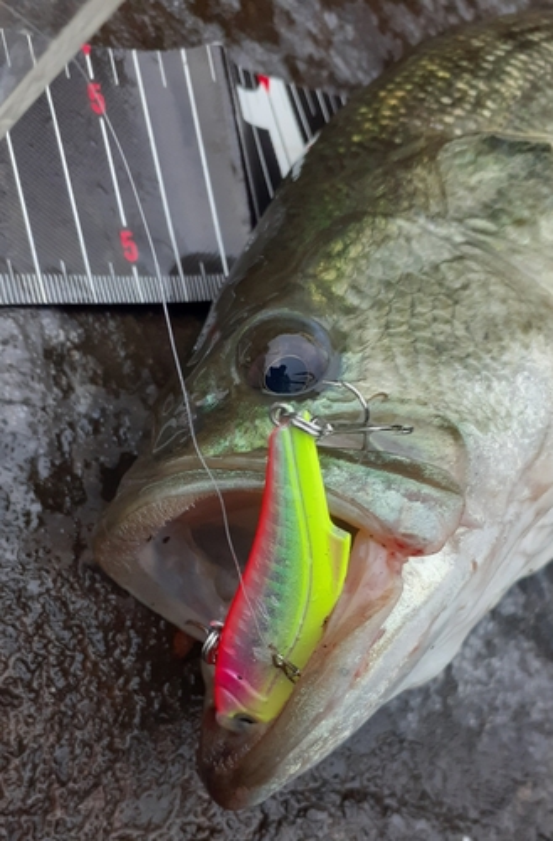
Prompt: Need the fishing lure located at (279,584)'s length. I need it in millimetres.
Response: About 61 mm

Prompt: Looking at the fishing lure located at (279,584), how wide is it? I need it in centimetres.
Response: About 1.8 cm

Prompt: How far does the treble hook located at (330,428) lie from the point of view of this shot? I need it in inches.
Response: About 9.8 in

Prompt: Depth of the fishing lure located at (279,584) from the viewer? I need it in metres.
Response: About 0.246 m

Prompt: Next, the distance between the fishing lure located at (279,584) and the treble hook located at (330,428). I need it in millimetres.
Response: About 32 mm

